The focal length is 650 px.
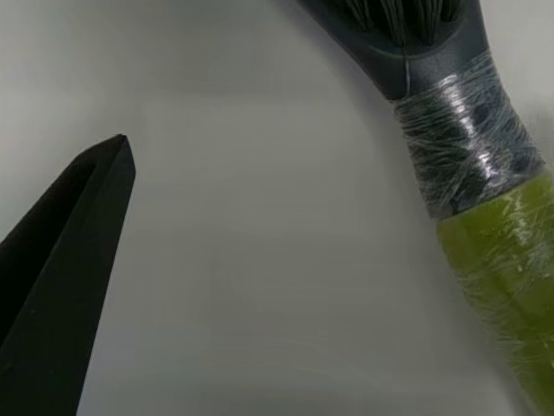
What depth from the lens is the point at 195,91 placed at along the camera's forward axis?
165 millimetres

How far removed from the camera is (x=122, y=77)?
6.63 inches

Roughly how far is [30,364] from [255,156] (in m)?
0.089

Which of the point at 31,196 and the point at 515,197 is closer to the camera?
the point at 515,197

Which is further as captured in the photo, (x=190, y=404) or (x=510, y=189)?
(x=190, y=404)

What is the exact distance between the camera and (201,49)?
16.6 cm

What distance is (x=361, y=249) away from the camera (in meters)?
0.156

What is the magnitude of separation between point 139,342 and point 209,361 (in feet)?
0.059

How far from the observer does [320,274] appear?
0.516 feet

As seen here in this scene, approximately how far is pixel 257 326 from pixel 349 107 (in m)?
0.058

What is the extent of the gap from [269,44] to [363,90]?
1.04 inches

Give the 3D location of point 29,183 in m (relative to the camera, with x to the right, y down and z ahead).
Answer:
(-0.062, -0.006, 0.170)

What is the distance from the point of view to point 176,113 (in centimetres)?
16.6

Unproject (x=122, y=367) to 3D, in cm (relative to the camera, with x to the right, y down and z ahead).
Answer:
(-3.7, 3.9, 16.3)

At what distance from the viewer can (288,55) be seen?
16.2 centimetres

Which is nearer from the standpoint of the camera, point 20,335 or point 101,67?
point 20,335

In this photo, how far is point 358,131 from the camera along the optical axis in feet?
0.519

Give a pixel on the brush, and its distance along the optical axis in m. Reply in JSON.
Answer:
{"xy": [479, 176], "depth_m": 0.127}
